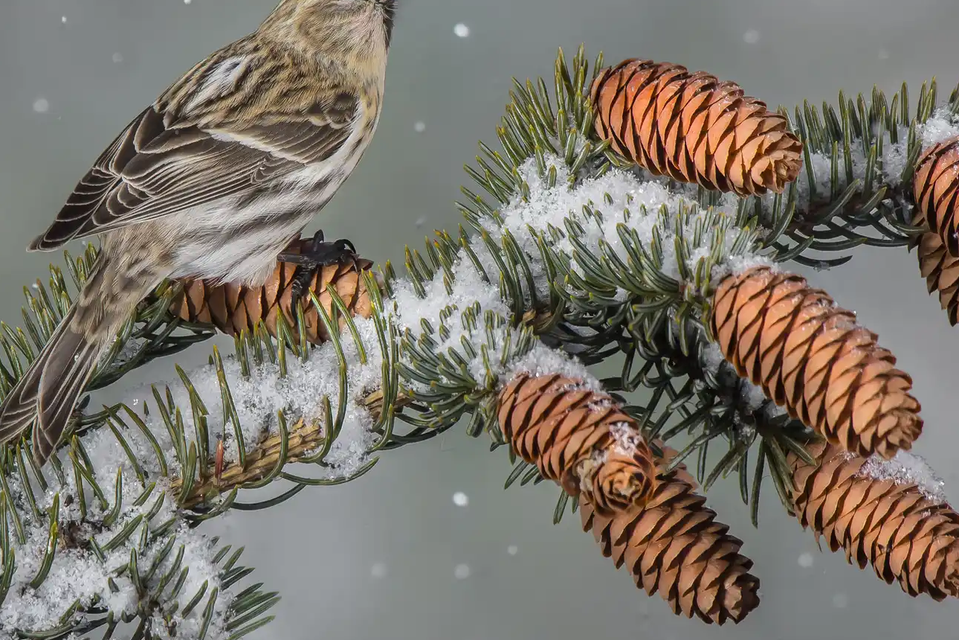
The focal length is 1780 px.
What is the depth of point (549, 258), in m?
0.335
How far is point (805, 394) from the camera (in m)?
0.298
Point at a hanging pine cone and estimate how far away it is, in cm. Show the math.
Location: (695, 128)
Edge pixels: (593, 88), (801, 168)
Apparent size = sqrt((801 - 593)^2 + (168 - 88)^2) = 223 px
Physical size: about 4.2 cm
Distance from the camera = focal length * physical size / apparent size = 1780 * 4.2 / 223 = 33.5 cm
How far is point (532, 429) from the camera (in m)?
0.305
